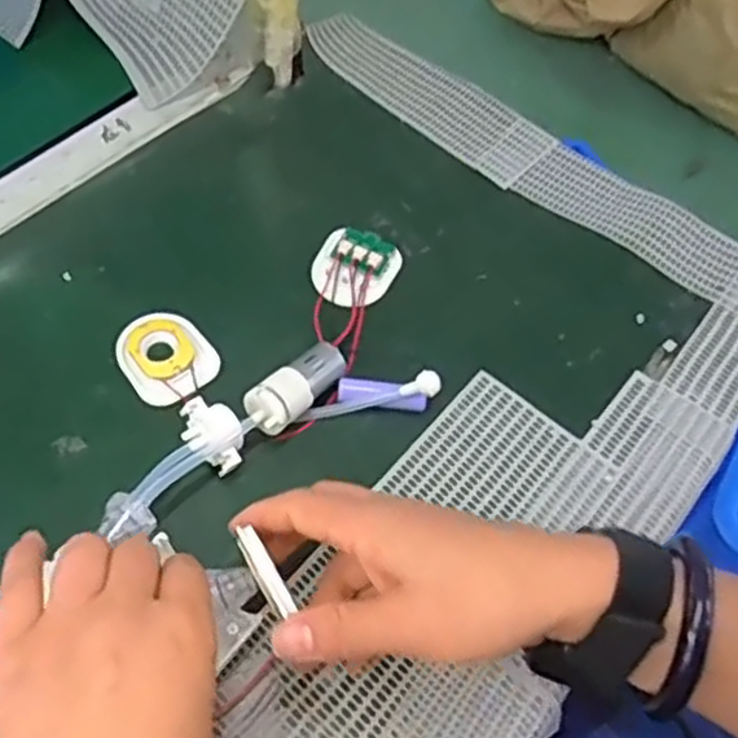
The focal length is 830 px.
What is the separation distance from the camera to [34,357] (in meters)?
0.47

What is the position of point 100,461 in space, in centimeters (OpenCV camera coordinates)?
(-14.3, 4.9, 43.9)

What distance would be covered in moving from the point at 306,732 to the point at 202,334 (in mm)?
220

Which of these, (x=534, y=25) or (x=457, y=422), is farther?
(x=534, y=25)

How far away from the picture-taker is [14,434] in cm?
44.2

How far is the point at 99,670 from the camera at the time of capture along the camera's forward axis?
27.9cm

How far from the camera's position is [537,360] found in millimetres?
502

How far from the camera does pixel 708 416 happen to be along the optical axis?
487 mm

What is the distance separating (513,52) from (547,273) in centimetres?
149.1

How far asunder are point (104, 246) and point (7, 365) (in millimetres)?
99

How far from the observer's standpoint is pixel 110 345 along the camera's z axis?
0.47 m

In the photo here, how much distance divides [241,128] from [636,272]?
291 mm

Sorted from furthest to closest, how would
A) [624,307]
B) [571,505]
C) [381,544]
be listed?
[624,307] → [571,505] → [381,544]

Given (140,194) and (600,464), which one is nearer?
(600,464)

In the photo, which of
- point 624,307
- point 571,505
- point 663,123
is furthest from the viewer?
point 663,123

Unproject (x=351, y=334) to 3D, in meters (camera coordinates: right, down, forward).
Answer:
(-0.010, -0.020, 0.487)

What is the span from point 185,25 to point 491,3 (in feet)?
5.21

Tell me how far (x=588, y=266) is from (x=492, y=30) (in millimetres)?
1560

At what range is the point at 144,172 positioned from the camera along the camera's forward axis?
54.8 cm

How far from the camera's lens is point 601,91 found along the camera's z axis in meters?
1.75

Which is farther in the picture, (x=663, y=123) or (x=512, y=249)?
(x=663, y=123)

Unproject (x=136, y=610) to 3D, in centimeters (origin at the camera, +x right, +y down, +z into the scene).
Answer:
(-8.3, 8.6, 29.9)

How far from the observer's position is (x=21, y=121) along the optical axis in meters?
0.72
